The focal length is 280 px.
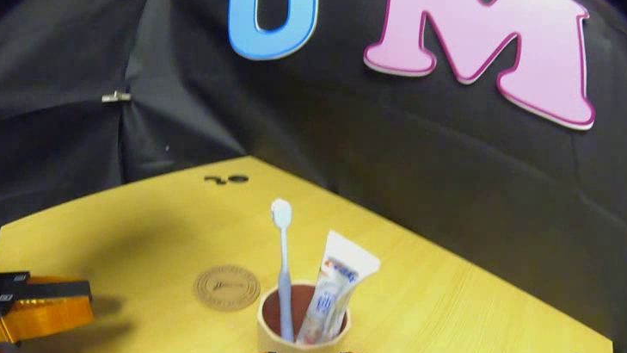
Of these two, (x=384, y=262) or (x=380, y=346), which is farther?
(x=384, y=262)

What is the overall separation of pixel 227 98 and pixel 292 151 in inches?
10.59

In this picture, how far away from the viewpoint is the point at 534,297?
0.326 meters

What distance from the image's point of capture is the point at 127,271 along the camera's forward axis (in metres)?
0.316

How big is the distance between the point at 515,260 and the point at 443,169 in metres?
0.221

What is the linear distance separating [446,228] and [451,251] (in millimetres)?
56

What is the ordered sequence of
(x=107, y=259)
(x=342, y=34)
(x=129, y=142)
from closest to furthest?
(x=107, y=259), (x=342, y=34), (x=129, y=142)

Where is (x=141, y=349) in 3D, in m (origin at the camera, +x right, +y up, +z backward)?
(-0.190, -0.199, -0.196)

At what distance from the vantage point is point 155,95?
31.65 inches

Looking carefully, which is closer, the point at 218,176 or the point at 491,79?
the point at 491,79

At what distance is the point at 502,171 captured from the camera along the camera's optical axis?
34.7 centimetres

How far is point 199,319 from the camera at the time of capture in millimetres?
258

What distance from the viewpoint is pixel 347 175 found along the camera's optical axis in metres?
0.578

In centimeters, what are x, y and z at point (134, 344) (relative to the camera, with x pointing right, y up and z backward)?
(-20.2, -19.6, -20.0)

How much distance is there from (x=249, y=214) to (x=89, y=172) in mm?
770

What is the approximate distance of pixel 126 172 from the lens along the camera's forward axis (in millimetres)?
894

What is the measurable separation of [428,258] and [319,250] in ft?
0.632

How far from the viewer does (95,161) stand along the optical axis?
2.606 feet

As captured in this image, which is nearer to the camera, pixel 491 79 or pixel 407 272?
pixel 491 79

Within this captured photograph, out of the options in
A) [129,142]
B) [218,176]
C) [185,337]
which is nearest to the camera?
[185,337]

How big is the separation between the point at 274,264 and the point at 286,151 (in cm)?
37.3

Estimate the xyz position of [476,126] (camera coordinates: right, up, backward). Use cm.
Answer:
(23.9, 9.6, -35.5)

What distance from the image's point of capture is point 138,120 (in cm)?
82.8
